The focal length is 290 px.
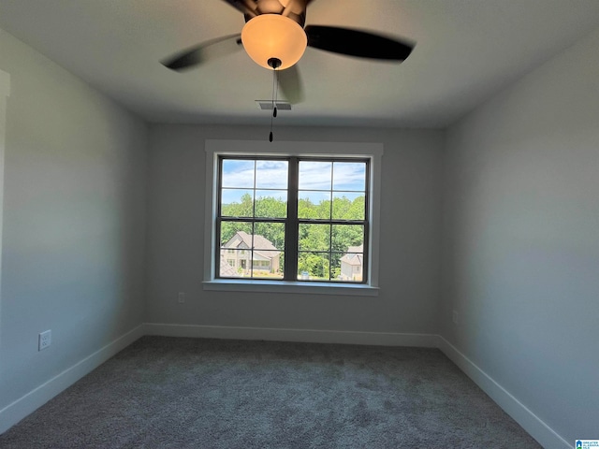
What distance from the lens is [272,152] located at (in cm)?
320

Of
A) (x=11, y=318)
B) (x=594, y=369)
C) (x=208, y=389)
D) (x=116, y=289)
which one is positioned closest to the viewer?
(x=594, y=369)

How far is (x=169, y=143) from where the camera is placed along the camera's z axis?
10.7ft

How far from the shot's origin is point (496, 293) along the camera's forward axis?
2256mm

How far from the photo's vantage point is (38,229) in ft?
6.45

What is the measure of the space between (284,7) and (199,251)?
2.63m

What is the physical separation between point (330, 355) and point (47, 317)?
2360 millimetres

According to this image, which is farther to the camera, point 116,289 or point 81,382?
point 116,289

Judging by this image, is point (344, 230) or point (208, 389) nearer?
point (208, 389)

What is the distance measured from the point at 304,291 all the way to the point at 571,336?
7.14 ft

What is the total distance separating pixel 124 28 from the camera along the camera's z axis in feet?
5.33

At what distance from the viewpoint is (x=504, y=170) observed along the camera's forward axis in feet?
7.25

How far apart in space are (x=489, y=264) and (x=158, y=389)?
9.26ft

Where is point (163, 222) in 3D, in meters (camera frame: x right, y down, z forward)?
(-1.55, -0.03, 3.26)

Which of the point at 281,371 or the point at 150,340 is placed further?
the point at 150,340

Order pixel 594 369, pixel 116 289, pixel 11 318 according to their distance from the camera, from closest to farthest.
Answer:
pixel 594 369 → pixel 11 318 → pixel 116 289

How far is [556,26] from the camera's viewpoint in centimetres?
152

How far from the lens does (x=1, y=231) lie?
1723 mm

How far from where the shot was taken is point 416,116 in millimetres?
2812

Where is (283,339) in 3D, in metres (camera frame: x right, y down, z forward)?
(-0.18, 1.28, 3.19)

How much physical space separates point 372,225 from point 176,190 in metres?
2.24

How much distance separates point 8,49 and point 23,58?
0.09m

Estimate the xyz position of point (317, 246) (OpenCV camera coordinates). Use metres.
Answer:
(0.21, 0.26, 3.35)
